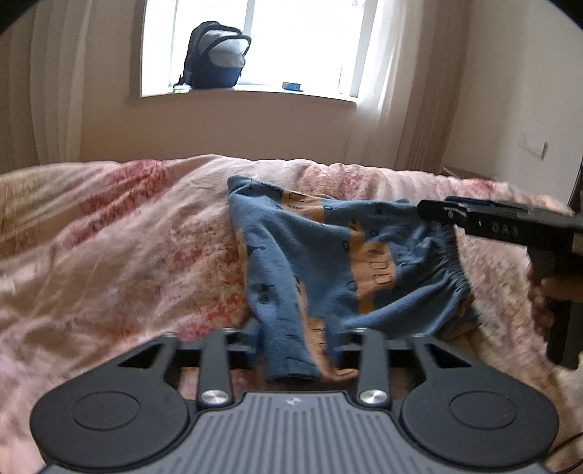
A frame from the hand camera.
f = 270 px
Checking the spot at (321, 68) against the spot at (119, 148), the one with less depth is the spot at (119, 148).
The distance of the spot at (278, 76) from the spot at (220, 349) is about 2.16 meters.
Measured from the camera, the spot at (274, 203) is 0.25 meters away.
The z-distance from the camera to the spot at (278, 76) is 1.75 meters.
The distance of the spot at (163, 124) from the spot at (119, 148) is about 0.30 meters.
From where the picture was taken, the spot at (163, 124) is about 1.23 meters away.
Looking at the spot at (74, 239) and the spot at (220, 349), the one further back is the spot at (74, 239).
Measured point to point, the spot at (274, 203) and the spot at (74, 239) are 0.20 meters apart.
